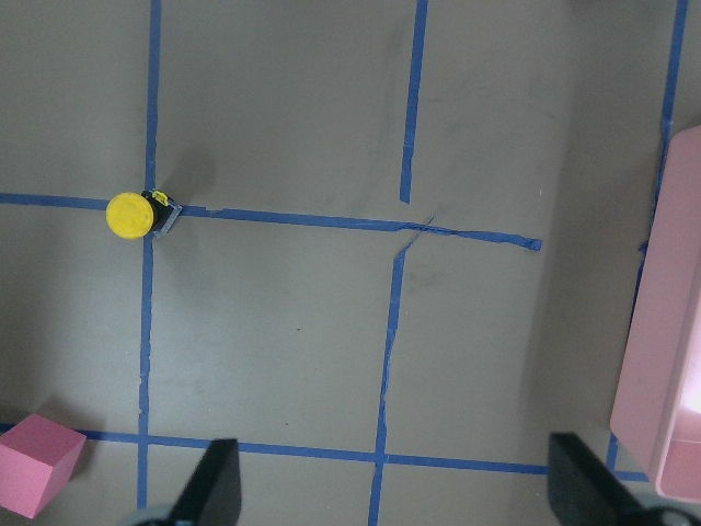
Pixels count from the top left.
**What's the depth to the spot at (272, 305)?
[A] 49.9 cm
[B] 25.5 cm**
[A] 49.9 cm

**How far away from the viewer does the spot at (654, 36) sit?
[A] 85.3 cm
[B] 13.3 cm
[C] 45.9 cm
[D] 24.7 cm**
[C] 45.9 cm

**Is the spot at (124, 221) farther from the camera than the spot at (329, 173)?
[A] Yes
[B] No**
[B] No

